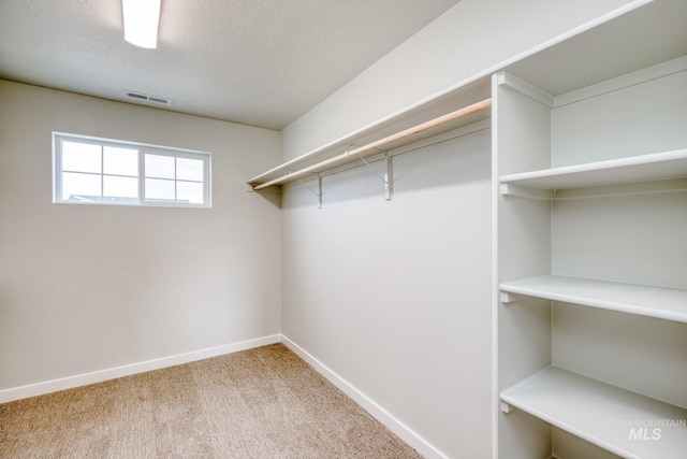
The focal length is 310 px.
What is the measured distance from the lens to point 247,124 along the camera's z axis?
3549mm

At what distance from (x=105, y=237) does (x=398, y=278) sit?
269 centimetres

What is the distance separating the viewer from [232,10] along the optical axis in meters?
1.73

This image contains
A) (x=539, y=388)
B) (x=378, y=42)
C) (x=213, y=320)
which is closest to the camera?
(x=539, y=388)

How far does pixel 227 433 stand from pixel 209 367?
3.73 ft

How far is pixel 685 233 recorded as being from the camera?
102 centimetres

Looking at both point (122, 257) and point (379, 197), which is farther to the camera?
point (122, 257)

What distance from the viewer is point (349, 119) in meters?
2.53

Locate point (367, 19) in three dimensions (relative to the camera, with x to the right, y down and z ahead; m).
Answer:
(0.14, -1.21, 1.81)

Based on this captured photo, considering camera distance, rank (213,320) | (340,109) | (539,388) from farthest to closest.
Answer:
(213,320) > (340,109) > (539,388)

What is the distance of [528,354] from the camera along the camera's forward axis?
48.8 inches

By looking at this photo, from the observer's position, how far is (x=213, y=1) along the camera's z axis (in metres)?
1.67

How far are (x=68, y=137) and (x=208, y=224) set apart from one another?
1386 mm

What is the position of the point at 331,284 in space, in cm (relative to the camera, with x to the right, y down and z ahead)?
(-11, 49, 282)

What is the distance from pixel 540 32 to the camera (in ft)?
4.31

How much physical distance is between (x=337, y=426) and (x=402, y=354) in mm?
701

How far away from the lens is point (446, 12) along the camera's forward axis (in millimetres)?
1720

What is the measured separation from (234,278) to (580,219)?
3.18 metres

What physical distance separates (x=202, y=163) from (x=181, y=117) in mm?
494

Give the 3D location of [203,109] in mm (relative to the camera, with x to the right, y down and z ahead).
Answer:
(-1389, -1192, 3109)

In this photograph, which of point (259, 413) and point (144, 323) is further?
point (144, 323)

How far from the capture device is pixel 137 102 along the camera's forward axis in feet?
9.60
